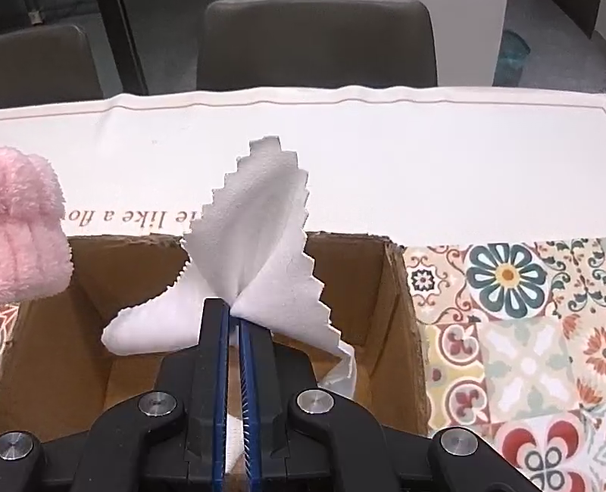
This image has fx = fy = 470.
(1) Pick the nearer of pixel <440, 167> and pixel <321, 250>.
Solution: pixel <321, 250>
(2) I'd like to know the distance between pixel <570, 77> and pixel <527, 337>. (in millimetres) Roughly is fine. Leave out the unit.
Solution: 2225
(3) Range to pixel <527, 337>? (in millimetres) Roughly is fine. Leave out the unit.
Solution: 406
